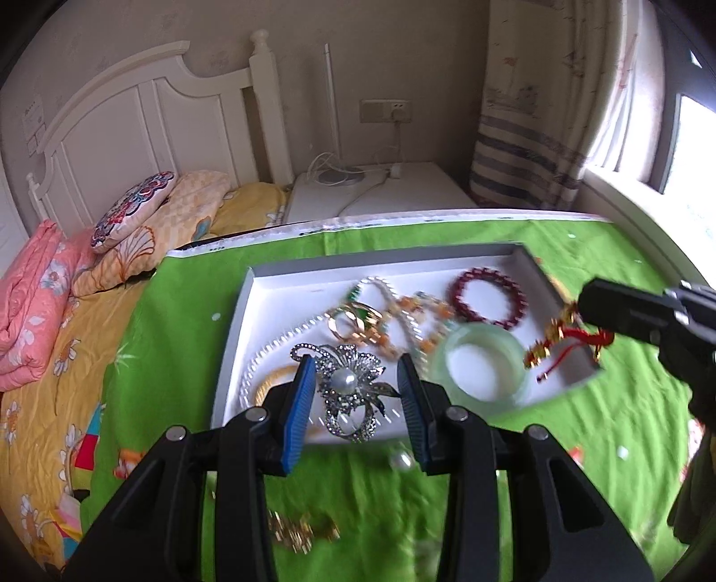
1. From where this photo was taken, how far away is the point at (x=574, y=361)?
18.0 cm
2. For this photo, is the point at (x=249, y=79) or the point at (x=189, y=171) closer to the camera?
the point at (x=249, y=79)
3. Tell me how far it is between the point at (x=222, y=225) and the point at (x=272, y=139).
34.2 cm
4. What's the range from the camera to the point at (x=347, y=74)?
68.7 cm
5. Let me know the depth of the point at (x=410, y=241).
32.1 cm
6. distance from camera to the point at (x=222, y=225)?
71.5 cm
